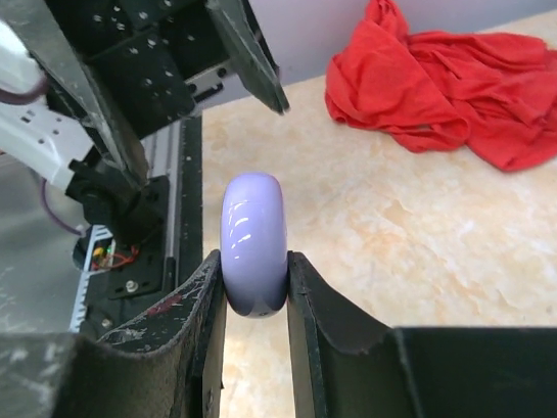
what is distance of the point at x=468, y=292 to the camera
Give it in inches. Approx. 15.7 in
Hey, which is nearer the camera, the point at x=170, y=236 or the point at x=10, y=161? The point at x=170, y=236
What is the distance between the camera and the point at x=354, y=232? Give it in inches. Approx. 18.7 in
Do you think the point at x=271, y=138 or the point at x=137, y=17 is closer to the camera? The point at x=137, y=17
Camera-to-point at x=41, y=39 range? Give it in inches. Approx. 6.8 in
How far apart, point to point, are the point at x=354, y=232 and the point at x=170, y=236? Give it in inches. Approx. 9.5 in
